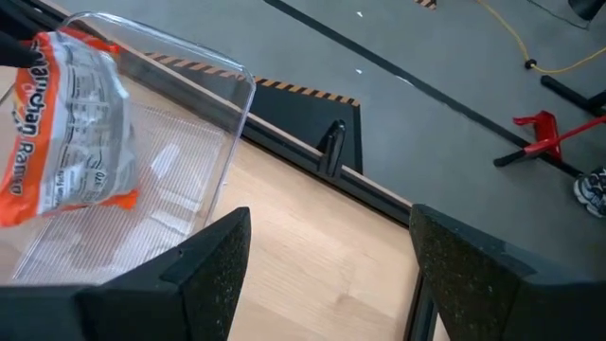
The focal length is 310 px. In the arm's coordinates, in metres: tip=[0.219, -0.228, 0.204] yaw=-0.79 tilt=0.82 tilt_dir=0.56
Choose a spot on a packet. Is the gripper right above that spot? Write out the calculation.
Packet: pixel (70, 171)
Spot straight below the gripper: (261, 279)
Offset right in the image ~ -0.143 m
Offset up in the image ~ 0.053 m
Image right, in the arm's axes = (cos(yaw), sin(yaw)) = (cos(-0.79), sin(-0.79)) = (0.704, -0.710)
Image up, in the arm's axes = (-sin(yaw), cos(yaw)) = (0.710, 0.704)
Move = offset right * image right + offset up * image up = -0.143 * (0.704, -0.710) + 0.053 * (0.710, 0.704) = (-0.063, 0.139) m
Goal = tip + move = (0.219, -0.228) + (-0.063, 0.139) = (0.156, -0.089) m
Length of the move = sqrt((-0.063)**2 + 0.139**2) = 0.153 m
Lined up (within 0.02 m)? 0.153 >= 0.02, so no
